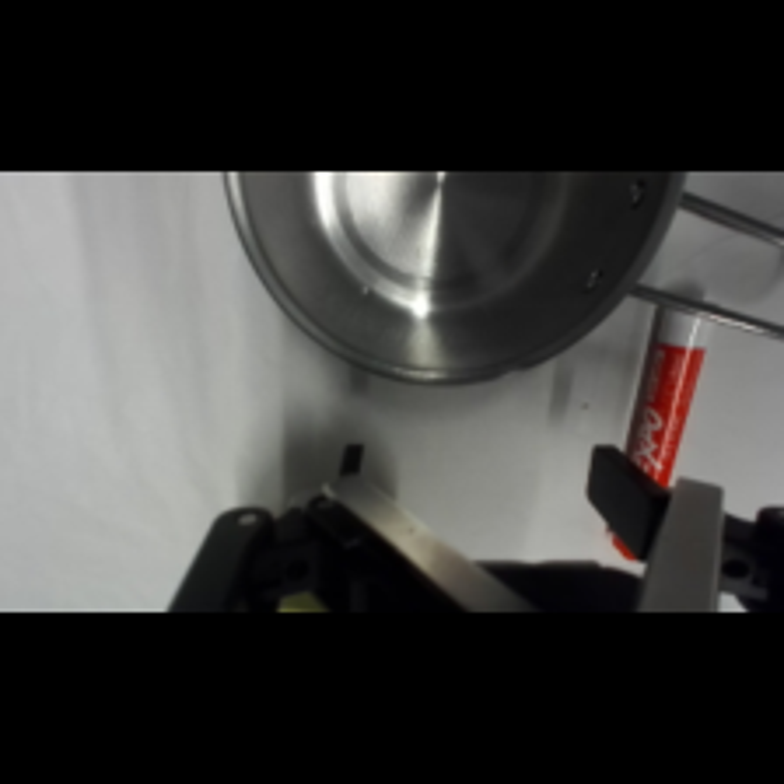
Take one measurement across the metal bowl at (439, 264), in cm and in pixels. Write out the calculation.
Real size: about 11.4 cm
Edge pixels: (260, 278), (638, 278)
Size in the image = 638 - 260 = 378 px
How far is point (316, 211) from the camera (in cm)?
16.8
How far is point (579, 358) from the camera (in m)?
0.188
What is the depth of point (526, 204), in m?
0.166
